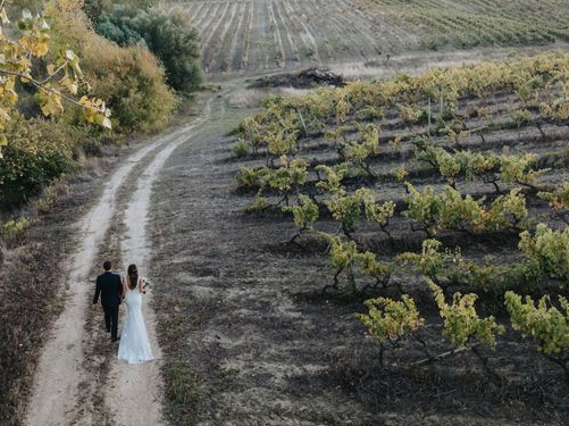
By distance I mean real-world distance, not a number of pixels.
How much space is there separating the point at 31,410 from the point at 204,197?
13415mm

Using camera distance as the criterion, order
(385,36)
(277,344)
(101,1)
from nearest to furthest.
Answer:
(277,344) < (101,1) < (385,36)

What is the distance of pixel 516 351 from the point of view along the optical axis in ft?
36.7

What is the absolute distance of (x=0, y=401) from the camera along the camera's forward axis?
1059 cm

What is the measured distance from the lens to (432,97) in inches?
1293

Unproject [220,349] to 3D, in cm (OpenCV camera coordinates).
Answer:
(-135, 288, 1206)

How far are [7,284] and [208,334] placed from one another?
6.45 m

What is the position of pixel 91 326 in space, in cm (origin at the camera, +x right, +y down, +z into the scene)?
(-444, 261, 1315)

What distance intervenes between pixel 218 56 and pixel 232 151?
130 ft

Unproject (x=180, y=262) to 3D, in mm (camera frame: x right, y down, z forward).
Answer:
(-3055, 1459, 16631)

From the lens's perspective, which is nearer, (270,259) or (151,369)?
(151,369)

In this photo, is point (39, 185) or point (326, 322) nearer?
point (326, 322)

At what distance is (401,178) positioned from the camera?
21378 millimetres

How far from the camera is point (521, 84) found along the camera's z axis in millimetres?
30391

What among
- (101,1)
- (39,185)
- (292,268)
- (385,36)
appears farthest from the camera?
(385,36)

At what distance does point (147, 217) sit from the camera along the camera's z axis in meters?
20.9

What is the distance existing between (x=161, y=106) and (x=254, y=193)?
18086 millimetres

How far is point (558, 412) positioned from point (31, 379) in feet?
31.8

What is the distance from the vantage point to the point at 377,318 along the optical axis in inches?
419

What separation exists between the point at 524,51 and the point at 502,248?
46625 millimetres

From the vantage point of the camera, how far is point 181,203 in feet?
73.1

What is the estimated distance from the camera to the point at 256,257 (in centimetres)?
1668

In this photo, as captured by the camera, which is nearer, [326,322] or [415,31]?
[326,322]
